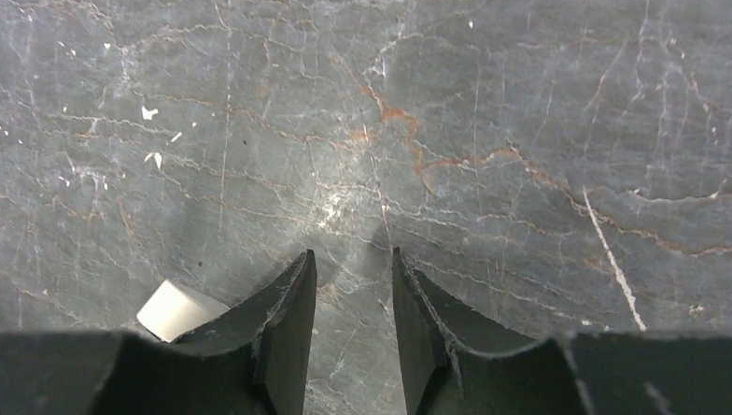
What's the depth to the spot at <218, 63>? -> around 19.5 centimeters
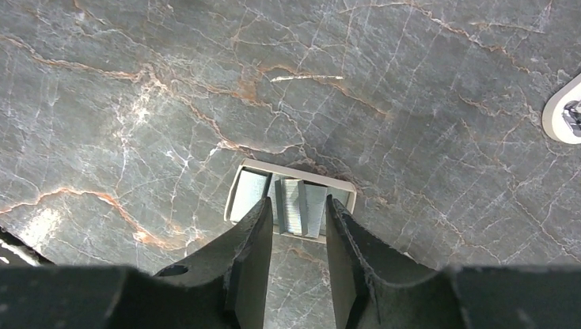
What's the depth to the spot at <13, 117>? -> around 16.2 centimeters
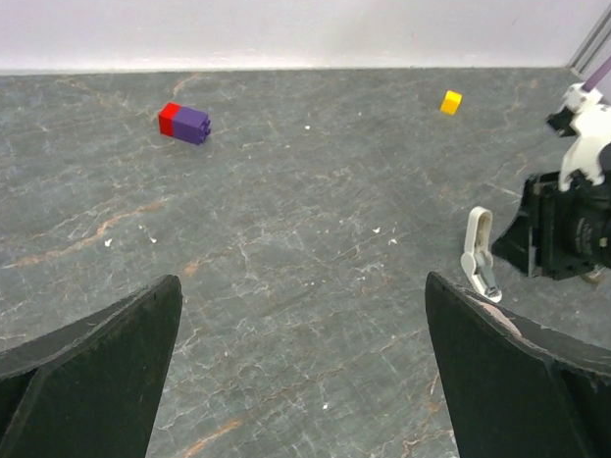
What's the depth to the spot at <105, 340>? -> around 9.2 centimeters
